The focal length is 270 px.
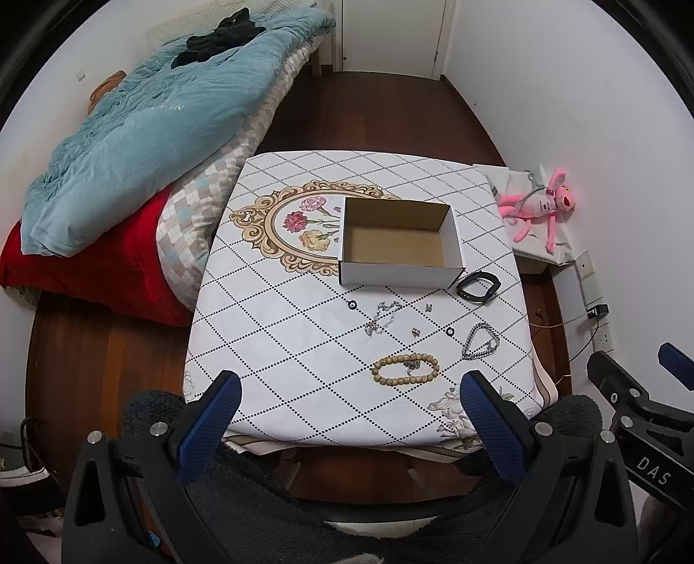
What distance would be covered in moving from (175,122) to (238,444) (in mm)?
635

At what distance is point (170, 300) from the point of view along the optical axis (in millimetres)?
512

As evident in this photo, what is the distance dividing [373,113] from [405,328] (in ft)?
5.080

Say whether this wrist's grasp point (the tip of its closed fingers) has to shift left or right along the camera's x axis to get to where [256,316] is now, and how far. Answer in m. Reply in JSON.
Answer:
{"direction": "left", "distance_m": 0.142}

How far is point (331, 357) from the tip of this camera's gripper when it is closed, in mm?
248

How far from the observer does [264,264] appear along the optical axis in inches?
16.88

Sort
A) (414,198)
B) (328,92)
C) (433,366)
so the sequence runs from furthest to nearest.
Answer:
(328,92) → (414,198) → (433,366)

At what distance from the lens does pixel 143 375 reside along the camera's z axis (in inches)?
29.28

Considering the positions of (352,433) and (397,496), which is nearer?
(352,433)

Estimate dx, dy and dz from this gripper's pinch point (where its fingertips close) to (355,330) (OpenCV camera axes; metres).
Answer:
(0.009, 0.018, 0.258)

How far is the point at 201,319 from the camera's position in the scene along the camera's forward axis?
38.7 cm

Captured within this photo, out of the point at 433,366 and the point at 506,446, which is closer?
the point at 506,446

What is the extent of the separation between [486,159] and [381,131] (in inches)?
24.72

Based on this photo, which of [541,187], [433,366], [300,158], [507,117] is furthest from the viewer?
[507,117]

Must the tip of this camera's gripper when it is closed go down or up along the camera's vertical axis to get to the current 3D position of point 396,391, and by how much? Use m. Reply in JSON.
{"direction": "down", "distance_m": 0.102}

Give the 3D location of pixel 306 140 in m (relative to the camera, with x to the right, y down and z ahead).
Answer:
(-0.225, -0.826, 1.246)

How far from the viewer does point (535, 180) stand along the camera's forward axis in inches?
32.19

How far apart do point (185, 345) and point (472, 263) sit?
0.905 metres

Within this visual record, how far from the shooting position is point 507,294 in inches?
16.24

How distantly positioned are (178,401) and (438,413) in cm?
39.2

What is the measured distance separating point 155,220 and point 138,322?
2.206ft

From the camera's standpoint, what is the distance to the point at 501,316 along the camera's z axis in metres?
0.397

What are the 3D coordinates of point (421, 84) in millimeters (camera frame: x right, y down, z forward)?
(607, -1754, 1657)

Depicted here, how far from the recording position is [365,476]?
65.5 centimetres

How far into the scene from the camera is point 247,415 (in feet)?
1.089

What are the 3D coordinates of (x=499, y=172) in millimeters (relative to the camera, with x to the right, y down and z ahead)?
(610, -493, 875)
